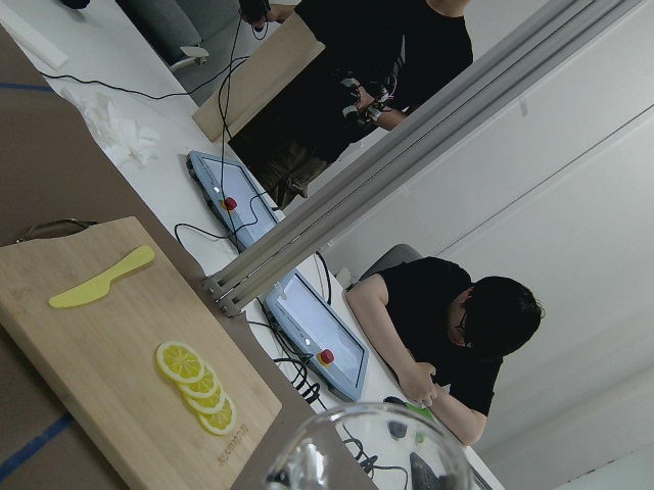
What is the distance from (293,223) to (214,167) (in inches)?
23.09

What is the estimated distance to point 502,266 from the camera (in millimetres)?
2496

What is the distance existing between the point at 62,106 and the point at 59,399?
1.473 ft

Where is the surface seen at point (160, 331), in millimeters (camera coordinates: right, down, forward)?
(-194, 102, 549)

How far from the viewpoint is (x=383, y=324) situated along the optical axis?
129.6cm

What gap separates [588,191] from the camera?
7.569ft

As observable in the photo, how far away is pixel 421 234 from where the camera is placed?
2557 mm

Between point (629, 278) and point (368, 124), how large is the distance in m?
1.67

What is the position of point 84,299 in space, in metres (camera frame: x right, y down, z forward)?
(-0.252, 0.058, 0.488)

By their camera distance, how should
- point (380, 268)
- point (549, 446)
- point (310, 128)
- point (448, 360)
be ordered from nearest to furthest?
point (448, 360), point (310, 128), point (380, 268), point (549, 446)

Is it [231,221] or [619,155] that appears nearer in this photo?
[231,221]

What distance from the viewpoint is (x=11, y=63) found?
2.174ft

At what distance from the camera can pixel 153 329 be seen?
1.775ft

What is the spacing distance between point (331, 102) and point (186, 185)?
0.68 m

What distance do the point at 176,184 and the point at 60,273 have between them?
0.56 metres

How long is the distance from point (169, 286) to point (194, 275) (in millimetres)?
76

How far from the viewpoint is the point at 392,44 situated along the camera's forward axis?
1.14 meters

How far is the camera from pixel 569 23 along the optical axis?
0.51 m

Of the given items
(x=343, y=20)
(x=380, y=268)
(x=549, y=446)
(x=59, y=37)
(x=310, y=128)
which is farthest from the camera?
(x=549, y=446)

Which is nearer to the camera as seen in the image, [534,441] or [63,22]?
[63,22]

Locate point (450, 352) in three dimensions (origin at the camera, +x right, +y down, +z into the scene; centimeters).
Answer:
(36.6, 32.9, 142.1)

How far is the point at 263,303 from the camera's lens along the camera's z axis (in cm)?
99.0
